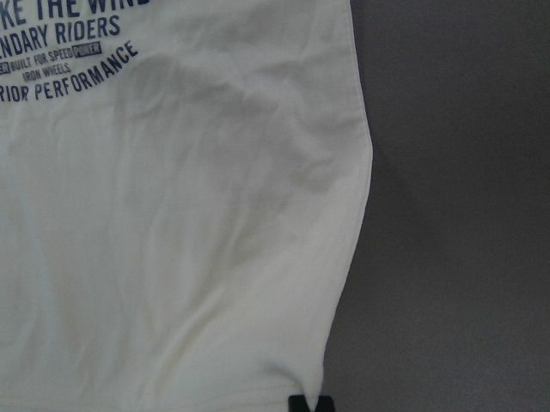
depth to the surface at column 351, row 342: 25 centimeters
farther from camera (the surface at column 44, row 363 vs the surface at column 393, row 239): The surface at column 44, row 363
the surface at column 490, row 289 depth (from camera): 23 centimeters
